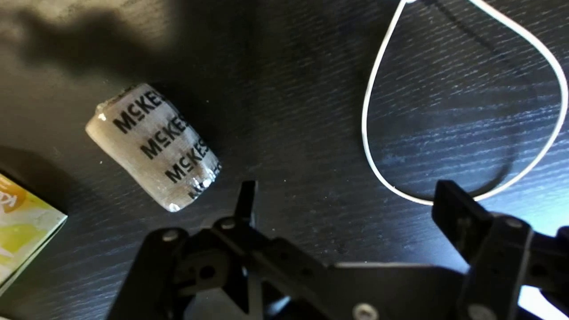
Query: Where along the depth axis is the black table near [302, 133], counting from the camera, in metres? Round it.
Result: ~0.23 m
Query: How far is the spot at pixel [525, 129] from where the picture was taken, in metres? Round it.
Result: ~0.22 m
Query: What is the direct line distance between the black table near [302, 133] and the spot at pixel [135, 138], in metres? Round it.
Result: ~0.11 m
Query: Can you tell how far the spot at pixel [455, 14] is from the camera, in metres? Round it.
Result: ~0.19 m
